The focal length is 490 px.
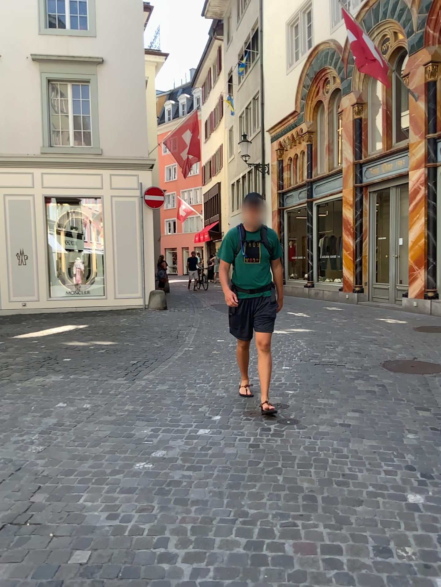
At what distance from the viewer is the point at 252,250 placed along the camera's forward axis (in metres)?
4.24

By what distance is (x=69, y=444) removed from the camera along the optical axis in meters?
3.53

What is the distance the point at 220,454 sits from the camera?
3.26m

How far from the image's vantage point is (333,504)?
2576 mm

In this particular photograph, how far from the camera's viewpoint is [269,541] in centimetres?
225

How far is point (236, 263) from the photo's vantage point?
427cm

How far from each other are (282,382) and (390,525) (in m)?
2.58

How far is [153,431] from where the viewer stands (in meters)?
3.75

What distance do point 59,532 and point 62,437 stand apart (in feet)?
4.32

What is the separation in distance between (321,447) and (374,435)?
479 millimetres

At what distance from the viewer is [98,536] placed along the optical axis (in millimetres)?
2348

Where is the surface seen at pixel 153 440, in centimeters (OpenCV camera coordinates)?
(-49, 108, 356)

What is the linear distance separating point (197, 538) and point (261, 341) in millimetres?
2129

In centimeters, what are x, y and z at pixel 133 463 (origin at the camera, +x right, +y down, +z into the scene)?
(-57, 111, 316)

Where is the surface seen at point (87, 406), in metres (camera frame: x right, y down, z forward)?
(-1.21, 1.03, 4.43)

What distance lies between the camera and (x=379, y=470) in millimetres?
2996
